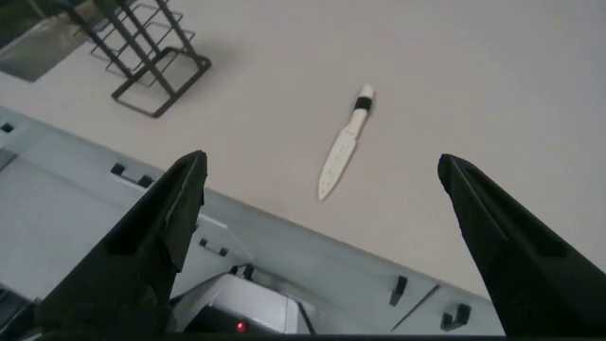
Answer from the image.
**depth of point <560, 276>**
6.8 cm

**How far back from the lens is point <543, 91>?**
39.2 cm

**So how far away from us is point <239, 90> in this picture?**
46.4 cm

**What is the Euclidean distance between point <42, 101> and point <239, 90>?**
36.0 cm

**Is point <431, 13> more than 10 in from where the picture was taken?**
Yes

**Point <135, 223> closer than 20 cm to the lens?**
Yes

